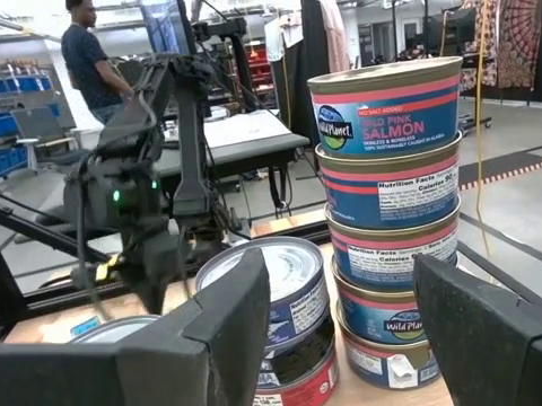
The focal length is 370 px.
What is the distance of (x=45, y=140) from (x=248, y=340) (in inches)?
206.98

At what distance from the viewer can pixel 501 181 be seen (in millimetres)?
3071

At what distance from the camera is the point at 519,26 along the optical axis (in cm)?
522.0

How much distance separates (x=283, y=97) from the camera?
3907 mm

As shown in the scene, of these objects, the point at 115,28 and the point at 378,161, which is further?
the point at 115,28

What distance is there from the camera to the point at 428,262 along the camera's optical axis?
93mm

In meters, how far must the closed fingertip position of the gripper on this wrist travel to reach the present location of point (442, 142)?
0.116

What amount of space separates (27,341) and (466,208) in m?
2.842

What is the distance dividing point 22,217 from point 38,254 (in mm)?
2884

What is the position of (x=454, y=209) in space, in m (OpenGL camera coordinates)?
(0.110, -0.004, -0.207)

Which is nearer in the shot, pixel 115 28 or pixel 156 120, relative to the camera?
pixel 156 120

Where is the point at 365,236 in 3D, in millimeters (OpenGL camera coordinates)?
(55, -19, -208)

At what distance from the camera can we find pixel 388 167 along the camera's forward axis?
184 millimetres

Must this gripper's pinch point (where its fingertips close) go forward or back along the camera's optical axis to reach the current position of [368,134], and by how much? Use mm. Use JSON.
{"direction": "forward", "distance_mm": 76}

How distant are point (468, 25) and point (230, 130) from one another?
4.637m

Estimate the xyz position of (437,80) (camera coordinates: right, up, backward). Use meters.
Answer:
(0.082, 0.060, -0.171)

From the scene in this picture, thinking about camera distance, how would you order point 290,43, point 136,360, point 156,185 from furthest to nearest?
point 290,43 → point 156,185 → point 136,360

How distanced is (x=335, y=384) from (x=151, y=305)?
327 mm

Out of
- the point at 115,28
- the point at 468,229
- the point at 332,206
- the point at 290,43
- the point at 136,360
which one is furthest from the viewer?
the point at 115,28

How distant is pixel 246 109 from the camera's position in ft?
4.953

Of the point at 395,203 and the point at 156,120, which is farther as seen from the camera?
the point at 156,120

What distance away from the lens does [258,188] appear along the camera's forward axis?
3.470 m

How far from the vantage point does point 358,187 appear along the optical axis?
19.7 centimetres

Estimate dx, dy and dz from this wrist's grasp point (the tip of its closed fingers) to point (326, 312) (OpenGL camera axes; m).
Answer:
(0.016, -0.054, -0.133)

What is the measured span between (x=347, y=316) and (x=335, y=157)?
0.369 ft

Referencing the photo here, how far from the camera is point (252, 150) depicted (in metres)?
1.072

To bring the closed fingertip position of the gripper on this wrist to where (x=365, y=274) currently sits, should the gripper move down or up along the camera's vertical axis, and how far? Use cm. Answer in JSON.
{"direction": "down", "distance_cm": 2.5}
